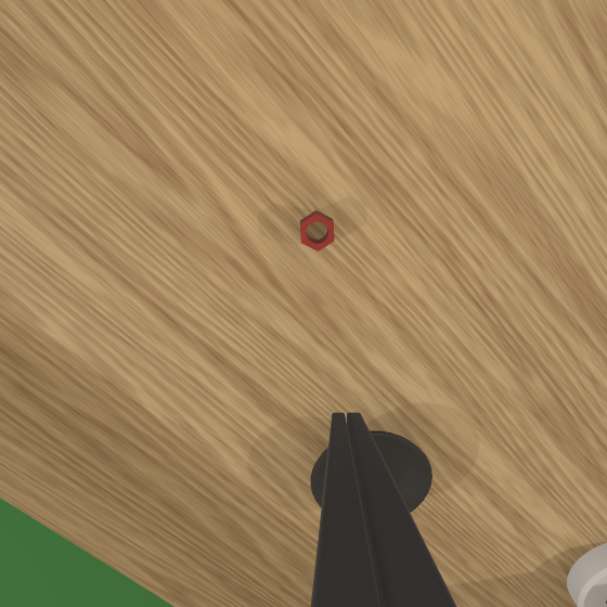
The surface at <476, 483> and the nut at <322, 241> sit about 23.0 cm from each other.
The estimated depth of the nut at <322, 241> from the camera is 25.8 cm.
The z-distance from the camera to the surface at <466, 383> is 30.5 cm.
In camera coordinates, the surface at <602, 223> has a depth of 26.2 cm.
